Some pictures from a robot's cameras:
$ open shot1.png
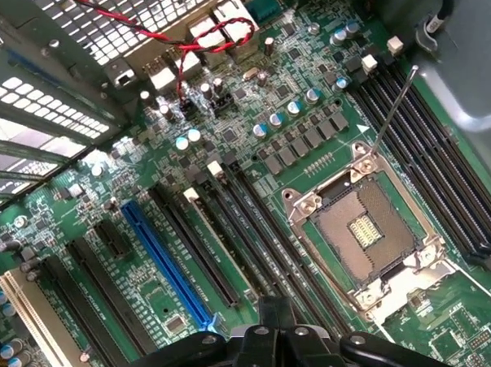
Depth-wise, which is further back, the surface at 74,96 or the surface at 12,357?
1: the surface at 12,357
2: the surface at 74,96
1

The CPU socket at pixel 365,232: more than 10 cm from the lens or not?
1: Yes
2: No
1

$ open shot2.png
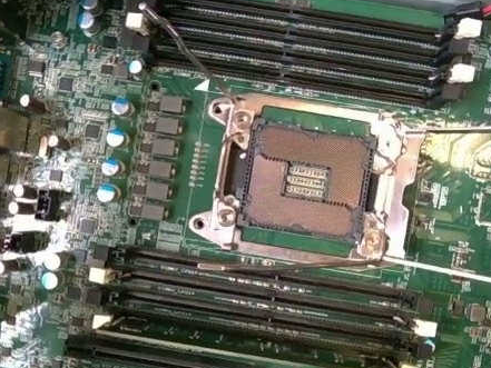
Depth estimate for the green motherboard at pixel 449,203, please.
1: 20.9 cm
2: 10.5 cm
1

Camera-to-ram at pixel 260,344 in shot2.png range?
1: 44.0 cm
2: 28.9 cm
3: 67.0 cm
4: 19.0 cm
4

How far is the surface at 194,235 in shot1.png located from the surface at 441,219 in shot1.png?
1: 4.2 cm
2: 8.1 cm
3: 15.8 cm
3

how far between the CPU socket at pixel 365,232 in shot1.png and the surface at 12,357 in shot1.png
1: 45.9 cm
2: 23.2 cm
2

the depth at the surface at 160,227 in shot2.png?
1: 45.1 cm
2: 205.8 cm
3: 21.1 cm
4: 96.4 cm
3

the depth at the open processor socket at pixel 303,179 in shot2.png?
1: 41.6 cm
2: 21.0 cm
2

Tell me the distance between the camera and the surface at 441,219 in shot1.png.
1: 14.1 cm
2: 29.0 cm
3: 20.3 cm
3

